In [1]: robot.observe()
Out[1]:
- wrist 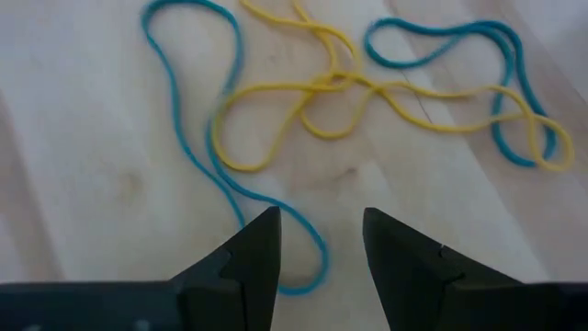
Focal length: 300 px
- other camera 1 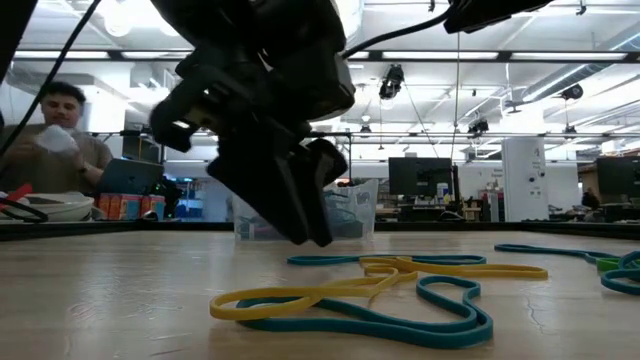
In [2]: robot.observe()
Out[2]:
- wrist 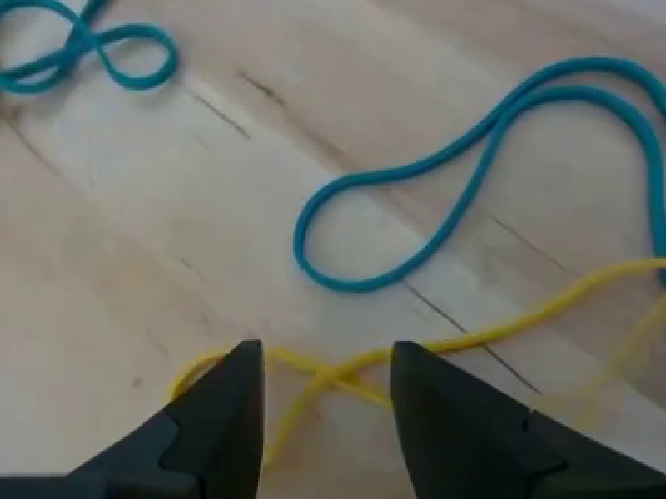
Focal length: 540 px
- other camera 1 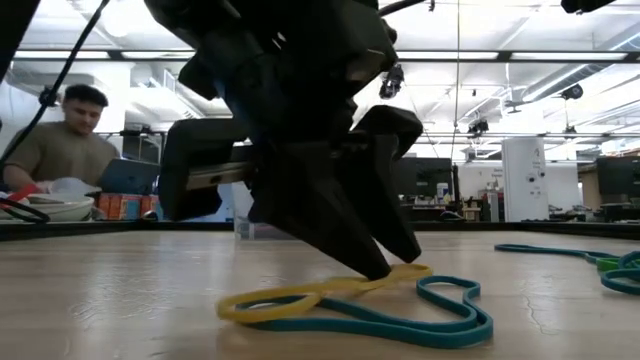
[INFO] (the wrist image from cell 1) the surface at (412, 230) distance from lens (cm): 8.5
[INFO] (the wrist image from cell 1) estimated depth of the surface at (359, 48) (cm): 14.6
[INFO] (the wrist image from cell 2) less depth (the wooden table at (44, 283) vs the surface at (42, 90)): wooden table at (44, 283)
